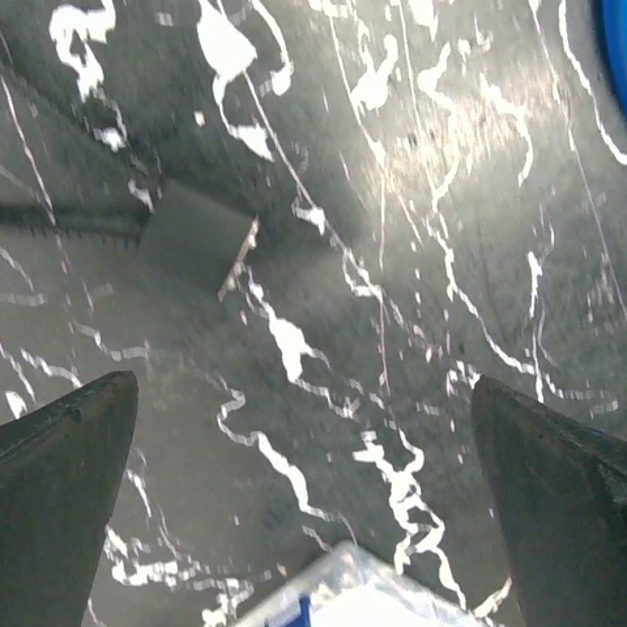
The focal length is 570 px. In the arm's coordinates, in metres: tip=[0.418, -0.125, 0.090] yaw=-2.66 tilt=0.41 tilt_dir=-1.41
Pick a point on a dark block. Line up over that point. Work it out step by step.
Dark block: at (197, 235)
Spot straight below the gripper: (277, 280)
Error right in the picture ≈ -0.027 m
Error up in the picture ≈ 0.024 m
Picture right, in the arm's axes = (cos(yaw), sin(yaw)) = (cos(-2.66), sin(-2.66)) = (-0.886, -0.463)
Picture up, in the arm's axes = (-sin(yaw), cos(yaw)) = (0.463, -0.886)
Move = error right · picture right + error up · picture up = -0.027 · (-0.886, -0.463) + 0.024 · (0.463, -0.886) = (0.035, -0.009) m
New position = tip + move = (0.418, -0.125) + (0.035, -0.009) = (0.453, -0.134) m
Length of the move = √(0.035² + (-0.009)²) = 0.036 m
Lined up before moving (within 0.02 m)? 0.036 ≥ 0.02, so no
